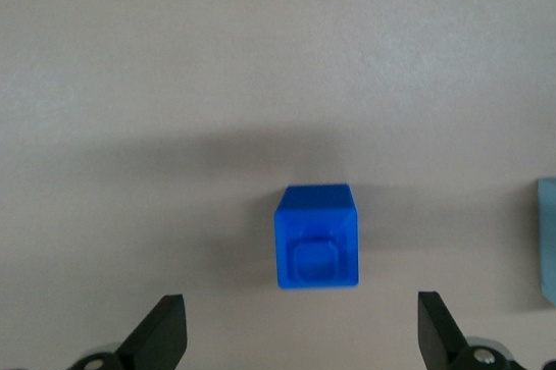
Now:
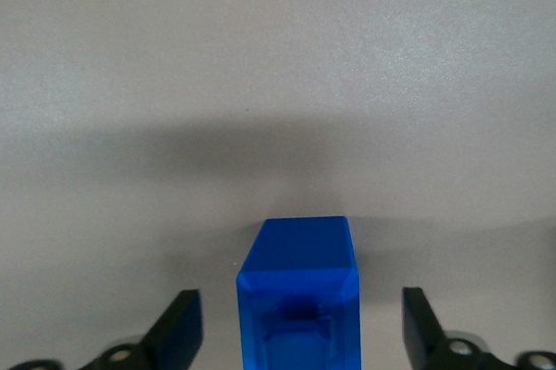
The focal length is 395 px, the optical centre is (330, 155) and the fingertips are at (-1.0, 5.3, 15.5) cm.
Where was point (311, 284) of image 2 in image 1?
[325, 217]
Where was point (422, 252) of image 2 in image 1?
[405, 211]
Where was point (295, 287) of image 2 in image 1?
[313, 220]
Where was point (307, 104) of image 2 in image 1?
[320, 99]
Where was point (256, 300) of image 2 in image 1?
[287, 229]
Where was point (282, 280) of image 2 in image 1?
[304, 216]
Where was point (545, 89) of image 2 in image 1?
[497, 88]
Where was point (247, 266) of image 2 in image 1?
[280, 207]
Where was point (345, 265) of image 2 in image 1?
[348, 206]
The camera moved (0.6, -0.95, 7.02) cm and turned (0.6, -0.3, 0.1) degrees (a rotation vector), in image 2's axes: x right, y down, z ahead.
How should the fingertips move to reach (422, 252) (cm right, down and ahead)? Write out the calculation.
Same point in image 1: (405, 211)
Lens distortion: small
Without the rotation = (405, 211) rotated by (-0.6, 0.3, -0.1) degrees = (407, 215)
Disparity in y = 215 - 252 = -37 px
Pixels from centre = 215 - 155 = 60 px
Depth = (focal length * move down - pixels from centre * move ahead) / disparity = (395 * (-0.95) - 60 * 7.02) / (-37) = (-375.25 - 421.2) / (-37) = -796.45 / (-37) = 21.5 cm
Right of the camera = (x - centre x) * depth / focal length = (422 - 330) * 21.5 / 395 = 5.0 cm
Down from the camera = (y - centre y) * depth / focal length = (252 - 155) * 21.5 / 395 = 5.3 cm
Offset = (right, down, depth) - fingertips = (5.0, 5.3, 21.5) - (-1.0, 5.3, 15.5) = (6.0, 0.0, 6.0) cm
If I closed now, would that point be between the fingertips? no
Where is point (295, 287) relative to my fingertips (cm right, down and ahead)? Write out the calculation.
Same point in image 1: (313, 220)
Lens distortion: small
Without the rotation = (313, 220) rotated by (-0.6, 0.3, -0.1) degrees = (315, 224)
Disparity in y = 224 - 287 = -63 px
Pixels from centre = 224 - 155 = 69 px
Depth = (focal length * move down - pixels from centre * move ahead) / disparity = (395 * (-0.95) - 69 * 7.02) / (-63) = (-375.25 - 484.38) / (-63) = -859.63 / (-63) = 13.6 cm
Right of the camera = (x - centre x) * depth / focal length = (295 - 330) * 13.6 / 395 = -1.2 cm
Down from the camera = (y - centre y) * depth / focal length = (287 - 155) * 13.6 / 395 = 4.5 cm
Offset = (right, down, depth) - fingertips = (-1.2, 4.5, 13.6) - (-1.0, 5.3, 15.5) = (-0.2, -0.8, -1.9) cm
If I closed now, would that point be between the fingertips? yes
